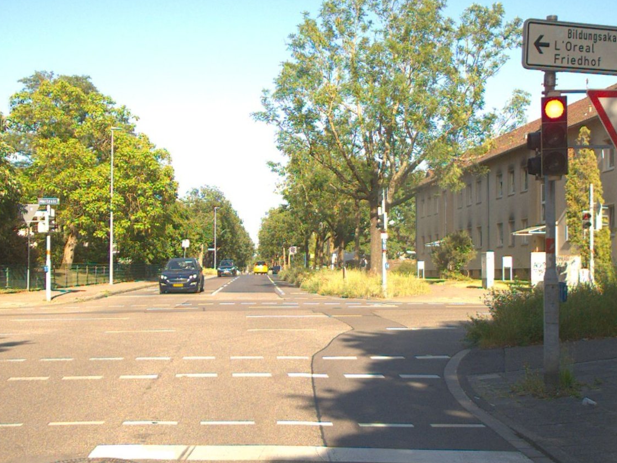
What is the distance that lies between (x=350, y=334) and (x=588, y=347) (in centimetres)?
519

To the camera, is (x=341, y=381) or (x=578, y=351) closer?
(x=341, y=381)

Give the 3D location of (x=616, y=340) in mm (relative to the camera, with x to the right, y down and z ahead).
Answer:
(4544, 1535, 13244)

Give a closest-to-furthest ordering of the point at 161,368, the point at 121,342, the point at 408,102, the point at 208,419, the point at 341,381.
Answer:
the point at 208,419 → the point at 341,381 → the point at 161,368 → the point at 121,342 → the point at 408,102

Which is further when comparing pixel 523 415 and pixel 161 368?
pixel 161 368

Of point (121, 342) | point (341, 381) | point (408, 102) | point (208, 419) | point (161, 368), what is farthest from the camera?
point (408, 102)

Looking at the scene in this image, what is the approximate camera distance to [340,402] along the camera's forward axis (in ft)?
30.6

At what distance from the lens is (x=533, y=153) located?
4760cm

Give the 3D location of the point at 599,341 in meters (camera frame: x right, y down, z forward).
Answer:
(4.32, 1.56, 13.36)

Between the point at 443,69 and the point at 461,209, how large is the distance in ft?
89.9

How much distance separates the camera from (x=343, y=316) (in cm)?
2218

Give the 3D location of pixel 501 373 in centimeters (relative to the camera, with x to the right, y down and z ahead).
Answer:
(245, 172, 1136)

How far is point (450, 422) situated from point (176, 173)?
49.7m

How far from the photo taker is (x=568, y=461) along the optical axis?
6794 millimetres

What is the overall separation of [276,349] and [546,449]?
7.36 metres

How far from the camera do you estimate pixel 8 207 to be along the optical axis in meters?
36.4

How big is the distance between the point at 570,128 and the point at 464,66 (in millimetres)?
8076

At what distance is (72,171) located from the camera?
49.9 m

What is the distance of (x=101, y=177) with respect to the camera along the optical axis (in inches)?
2016

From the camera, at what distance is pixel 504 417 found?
864cm

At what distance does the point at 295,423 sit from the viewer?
805 centimetres

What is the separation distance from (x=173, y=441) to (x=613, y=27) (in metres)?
6.46
